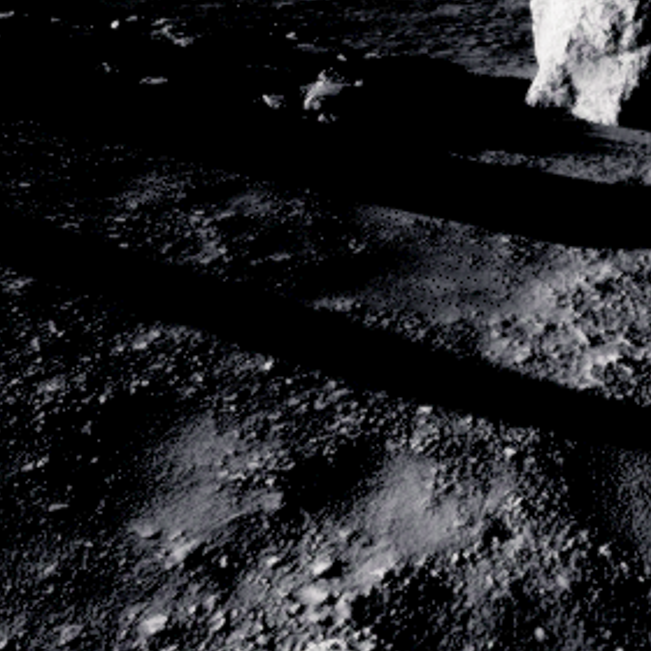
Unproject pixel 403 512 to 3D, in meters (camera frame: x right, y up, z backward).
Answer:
(0.32, -0.80, -3.11)

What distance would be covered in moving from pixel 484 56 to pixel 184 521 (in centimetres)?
1342

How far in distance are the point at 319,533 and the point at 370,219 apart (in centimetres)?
402

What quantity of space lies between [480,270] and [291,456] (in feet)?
9.35

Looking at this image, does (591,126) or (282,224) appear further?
(591,126)

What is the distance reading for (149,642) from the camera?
2.38 metres

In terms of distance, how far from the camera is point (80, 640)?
2.35 m

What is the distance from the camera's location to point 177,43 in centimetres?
1196

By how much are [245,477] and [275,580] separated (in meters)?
0.64

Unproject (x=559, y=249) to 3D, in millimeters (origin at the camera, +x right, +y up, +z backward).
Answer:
(1852, 565, -6349)

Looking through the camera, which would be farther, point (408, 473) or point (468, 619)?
point (408, 473)

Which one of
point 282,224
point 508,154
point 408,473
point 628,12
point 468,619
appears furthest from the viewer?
point 628,12

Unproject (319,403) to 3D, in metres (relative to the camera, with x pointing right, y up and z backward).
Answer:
(-0.04, -0.42, -3.88)

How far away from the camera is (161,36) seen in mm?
12298

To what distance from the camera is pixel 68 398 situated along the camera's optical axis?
11.9ft

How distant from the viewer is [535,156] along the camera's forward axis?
885 cm

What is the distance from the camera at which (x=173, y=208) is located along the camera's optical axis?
250 inches

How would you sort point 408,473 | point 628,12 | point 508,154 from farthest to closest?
point 628,12 → point 508,154 → point 408,473

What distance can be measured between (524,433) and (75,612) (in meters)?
2.30

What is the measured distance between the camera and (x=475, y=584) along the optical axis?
274 cm

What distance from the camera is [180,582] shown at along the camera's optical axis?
265cm

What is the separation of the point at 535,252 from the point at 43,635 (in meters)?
4.96
